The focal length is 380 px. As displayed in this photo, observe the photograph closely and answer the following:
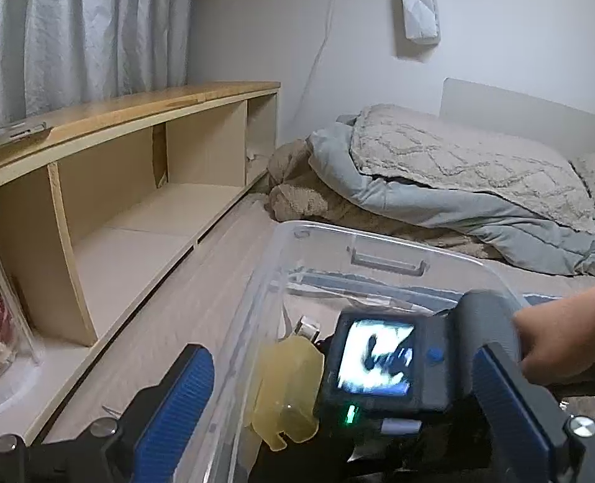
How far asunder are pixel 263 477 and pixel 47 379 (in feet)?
0.951

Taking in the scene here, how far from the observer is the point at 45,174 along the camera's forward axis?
0.327 metres

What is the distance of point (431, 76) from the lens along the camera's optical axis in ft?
3.531

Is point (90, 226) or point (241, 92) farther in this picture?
point (241, 92)

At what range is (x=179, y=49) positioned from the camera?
39.66 inches

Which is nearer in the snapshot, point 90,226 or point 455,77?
point 90,226

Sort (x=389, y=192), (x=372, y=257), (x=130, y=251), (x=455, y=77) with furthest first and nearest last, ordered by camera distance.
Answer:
(x=455, y=77)
(x=389, y=192)
(x=130, y=251)
(x=372, y=257)

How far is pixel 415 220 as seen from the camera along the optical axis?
819 mm

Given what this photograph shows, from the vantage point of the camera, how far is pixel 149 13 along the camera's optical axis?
80.2 cm

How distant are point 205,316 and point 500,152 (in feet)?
2.618

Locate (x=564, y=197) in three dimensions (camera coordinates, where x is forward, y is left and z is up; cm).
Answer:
(77.7, -65.0, 11.5)

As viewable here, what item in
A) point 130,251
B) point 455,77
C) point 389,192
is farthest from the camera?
point 455,77

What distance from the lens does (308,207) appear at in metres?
0.851

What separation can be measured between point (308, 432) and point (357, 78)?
1.090 m

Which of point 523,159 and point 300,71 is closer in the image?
point 523,159

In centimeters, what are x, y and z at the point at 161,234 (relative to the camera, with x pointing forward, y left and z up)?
(74.5, 27.5, 1.4)

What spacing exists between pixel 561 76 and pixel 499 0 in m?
0.326

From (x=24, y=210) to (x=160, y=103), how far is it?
0.270m

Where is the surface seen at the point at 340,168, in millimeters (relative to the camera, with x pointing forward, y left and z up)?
(810, -89, 156)

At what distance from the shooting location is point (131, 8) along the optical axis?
2.448 feet

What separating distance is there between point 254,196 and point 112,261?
48.4cm

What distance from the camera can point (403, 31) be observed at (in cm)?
103.2

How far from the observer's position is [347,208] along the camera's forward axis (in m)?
0.843
